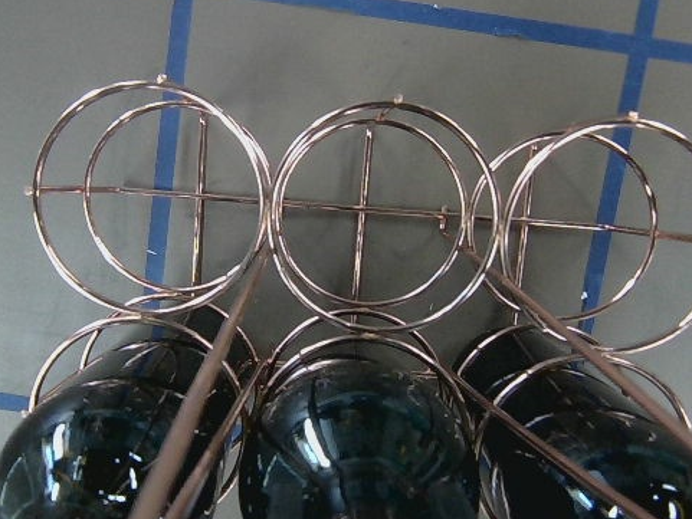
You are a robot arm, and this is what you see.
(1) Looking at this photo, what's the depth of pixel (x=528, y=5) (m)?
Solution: The camera is 0.345 m from pixel (x=528, y=5).
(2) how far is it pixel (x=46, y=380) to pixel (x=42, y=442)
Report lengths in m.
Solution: Just about 0.180 m.
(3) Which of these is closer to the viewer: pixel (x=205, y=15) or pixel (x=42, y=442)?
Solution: The nearer one is pixel (x=42, y=442).
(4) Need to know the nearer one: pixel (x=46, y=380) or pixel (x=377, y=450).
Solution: Pixel (x=377, y=450) is in front.
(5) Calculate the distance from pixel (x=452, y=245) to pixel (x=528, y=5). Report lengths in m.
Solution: Approximately 0.128 m.
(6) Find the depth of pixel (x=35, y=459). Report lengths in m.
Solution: Depth: 0.200 m.
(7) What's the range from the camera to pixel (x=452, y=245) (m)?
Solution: Estimated at 0.361 m.
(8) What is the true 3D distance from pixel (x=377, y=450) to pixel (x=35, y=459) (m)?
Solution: My estimate is 0.105 m.
